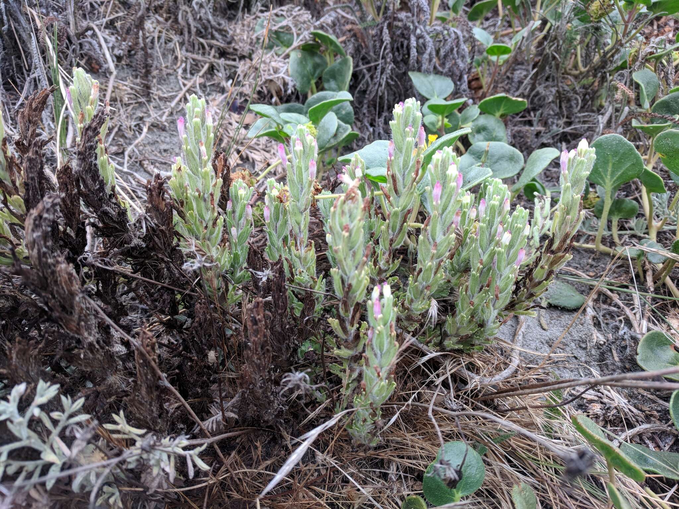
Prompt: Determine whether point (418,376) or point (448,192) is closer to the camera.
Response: point (448,192)

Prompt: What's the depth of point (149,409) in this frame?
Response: 34.8 centimetres

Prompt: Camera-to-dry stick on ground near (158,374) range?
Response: 34.1 centimetres

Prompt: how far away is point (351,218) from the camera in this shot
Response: 33.4 centimetres

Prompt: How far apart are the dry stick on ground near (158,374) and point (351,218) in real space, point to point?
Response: 14.7 centimetres

